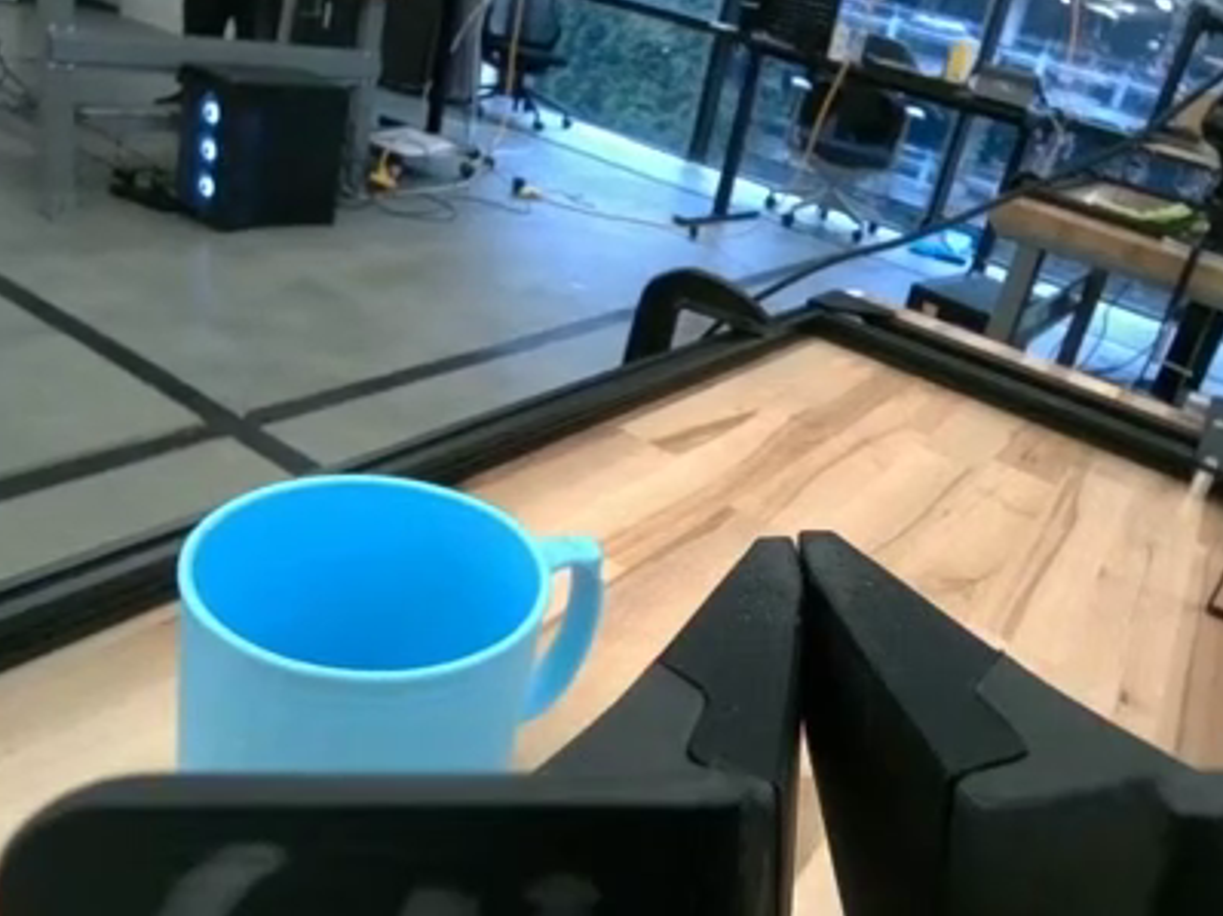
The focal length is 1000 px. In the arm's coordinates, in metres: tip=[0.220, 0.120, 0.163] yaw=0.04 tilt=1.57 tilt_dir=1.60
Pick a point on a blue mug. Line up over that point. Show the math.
Blue mug: at (369, 623)
Spot straight below the gripper: below the picture
Error right in the picture ≈ -0.078 m
Error up in the picture ≈ 0.152 m
Picture right, in the arm's axes = (cos(yaw), sin(yaw)) = (cos(0.04), sin(0.04)) = (0.999, 0.040)
Picture up, in the arm's axes = (-sin(yaw), cos(yaw)) = (-0.040, 0.999)
Move = error right × picture right + error up × picture up = -0.078 × (0.999, 0.040) + 0.152 × (-0.040, 0.999) = (-0.084, 0.149) m
New position = tip + move = (0.220, 0.120) + (-0.084, 0.149) = (0.136, 0.269) m
Length of the move = √((-0.084)² + 0.149²) = 0.171 m
Lined up to begin with (within 0.02 m)? 0.171 ≥ 0.02, so no
